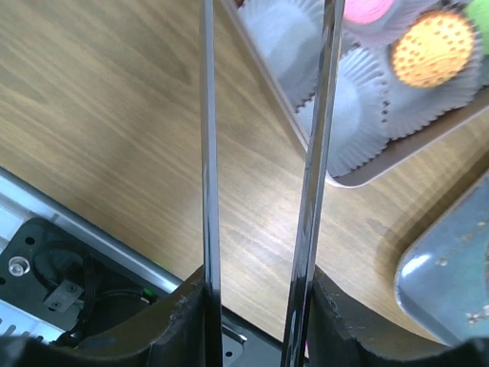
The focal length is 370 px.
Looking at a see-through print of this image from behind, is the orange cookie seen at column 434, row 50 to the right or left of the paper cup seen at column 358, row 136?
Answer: Left
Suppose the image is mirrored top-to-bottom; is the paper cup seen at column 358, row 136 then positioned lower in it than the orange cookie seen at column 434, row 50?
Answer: No
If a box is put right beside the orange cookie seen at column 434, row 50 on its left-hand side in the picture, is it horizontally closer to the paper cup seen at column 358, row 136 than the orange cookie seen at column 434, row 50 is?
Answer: Yes
